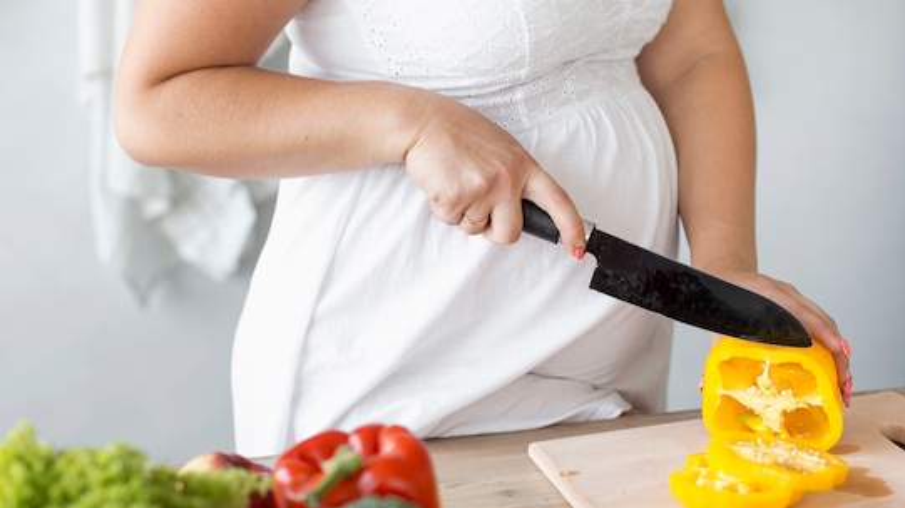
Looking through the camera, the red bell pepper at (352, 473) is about 3.8 feet away.
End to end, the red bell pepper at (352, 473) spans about 0.3 feet.
